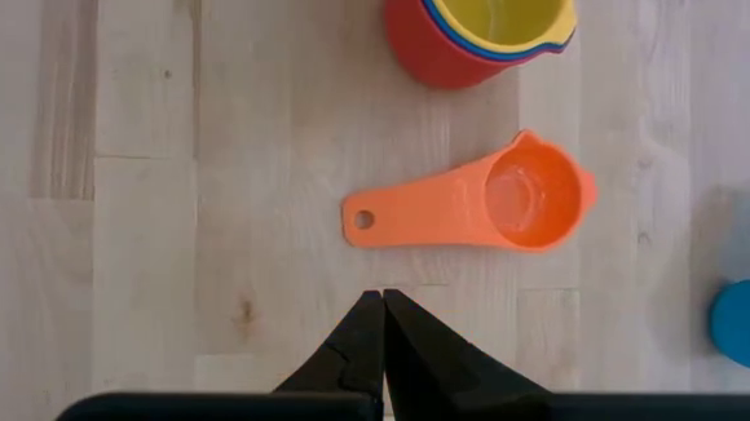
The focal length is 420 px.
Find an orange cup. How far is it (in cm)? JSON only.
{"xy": [510, 202], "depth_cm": 24.4}
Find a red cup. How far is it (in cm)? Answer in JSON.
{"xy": [441, 65], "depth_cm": 20.0}
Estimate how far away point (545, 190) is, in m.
0.240
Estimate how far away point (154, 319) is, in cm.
20.4
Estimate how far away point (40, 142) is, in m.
0.192
